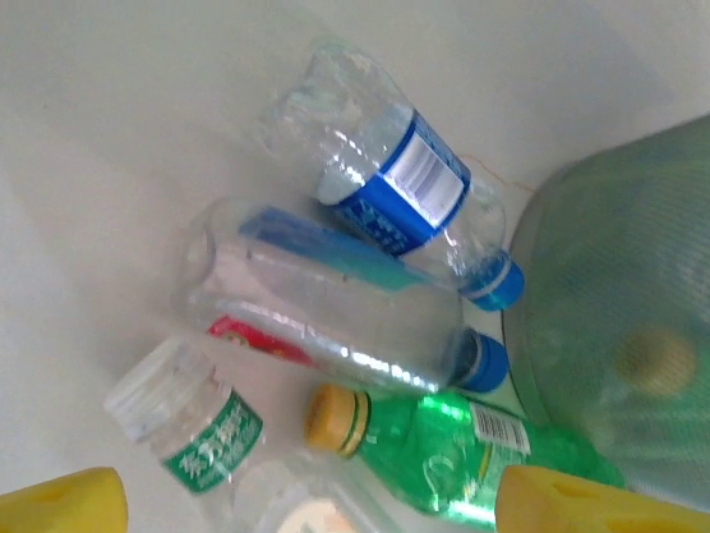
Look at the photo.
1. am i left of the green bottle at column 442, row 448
yes
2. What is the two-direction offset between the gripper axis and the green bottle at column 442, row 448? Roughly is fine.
right by 6 cm and down by 8 cm
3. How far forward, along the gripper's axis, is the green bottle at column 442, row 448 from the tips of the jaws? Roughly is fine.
10 cm
